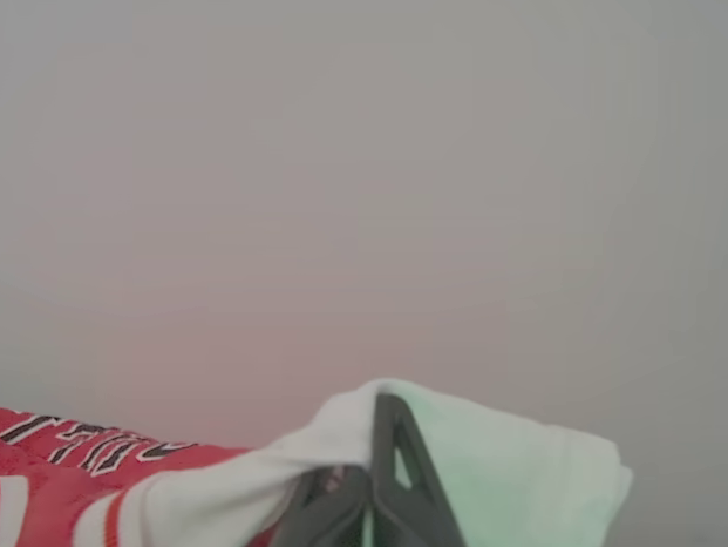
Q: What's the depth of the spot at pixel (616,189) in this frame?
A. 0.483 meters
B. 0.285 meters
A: B
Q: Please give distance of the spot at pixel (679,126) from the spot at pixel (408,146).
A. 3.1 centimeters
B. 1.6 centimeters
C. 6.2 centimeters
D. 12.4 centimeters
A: D
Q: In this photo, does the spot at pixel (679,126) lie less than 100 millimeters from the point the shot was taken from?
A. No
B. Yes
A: A
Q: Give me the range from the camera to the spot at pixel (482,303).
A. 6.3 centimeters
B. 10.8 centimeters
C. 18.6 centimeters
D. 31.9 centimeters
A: D
